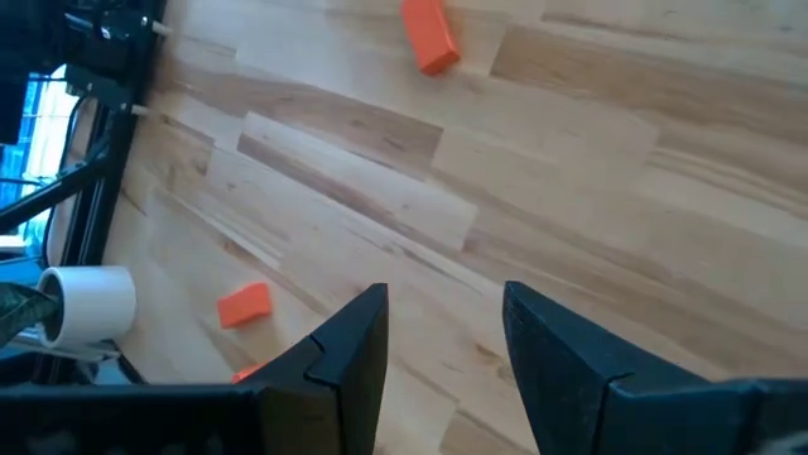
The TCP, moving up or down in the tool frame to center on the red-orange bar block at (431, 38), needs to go 8.2 cm up.
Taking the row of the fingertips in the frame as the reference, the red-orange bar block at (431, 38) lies above it.
